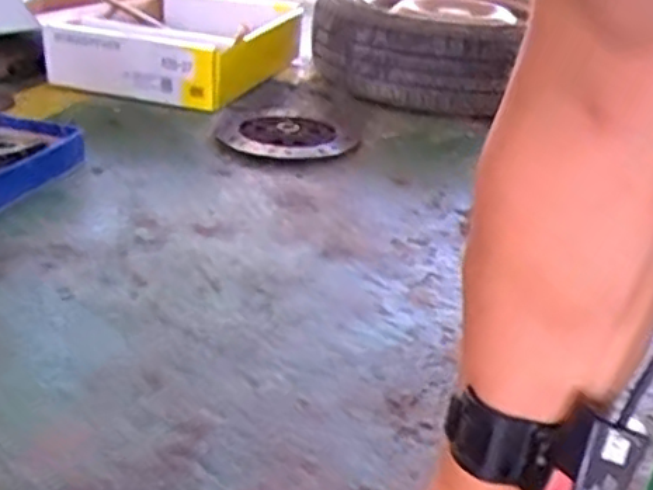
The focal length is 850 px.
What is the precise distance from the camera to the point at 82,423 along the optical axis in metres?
0.705

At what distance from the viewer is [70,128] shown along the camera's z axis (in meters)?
1.201

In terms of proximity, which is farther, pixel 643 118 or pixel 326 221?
pixel 326 221

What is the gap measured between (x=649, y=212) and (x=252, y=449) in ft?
1.392

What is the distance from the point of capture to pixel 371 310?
2.945 feet

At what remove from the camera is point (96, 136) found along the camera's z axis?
122.3 centimetres

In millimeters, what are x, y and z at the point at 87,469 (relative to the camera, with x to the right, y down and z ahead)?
(-179, 169, 653)

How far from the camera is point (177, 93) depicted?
1.445 meters

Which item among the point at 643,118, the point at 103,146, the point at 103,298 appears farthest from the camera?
the point at 103,146

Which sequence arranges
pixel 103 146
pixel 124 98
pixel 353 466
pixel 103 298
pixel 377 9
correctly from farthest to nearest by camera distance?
pixel 377 9 > pixel 124 98 > pixel 103 146 > pixel 103 298 > pixel 353 466

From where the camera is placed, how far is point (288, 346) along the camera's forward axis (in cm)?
82.9

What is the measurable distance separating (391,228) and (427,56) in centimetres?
52.8

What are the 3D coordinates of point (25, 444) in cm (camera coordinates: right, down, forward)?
(-23.2, 15.4, 67.4)

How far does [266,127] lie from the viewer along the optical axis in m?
1.378

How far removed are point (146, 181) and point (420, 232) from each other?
0.370 m

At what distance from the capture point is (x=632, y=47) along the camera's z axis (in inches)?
13.18

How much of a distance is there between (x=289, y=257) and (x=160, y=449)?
361mm

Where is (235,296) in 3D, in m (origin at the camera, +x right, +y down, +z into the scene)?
(-0.096, 0.055, 0.907)

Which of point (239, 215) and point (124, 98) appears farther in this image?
point (124, 98)

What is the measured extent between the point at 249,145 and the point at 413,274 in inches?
16.93

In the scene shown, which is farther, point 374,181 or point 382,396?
point 374,181

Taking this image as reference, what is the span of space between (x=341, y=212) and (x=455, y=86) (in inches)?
20.24

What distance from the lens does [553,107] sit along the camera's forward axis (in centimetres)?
34.9
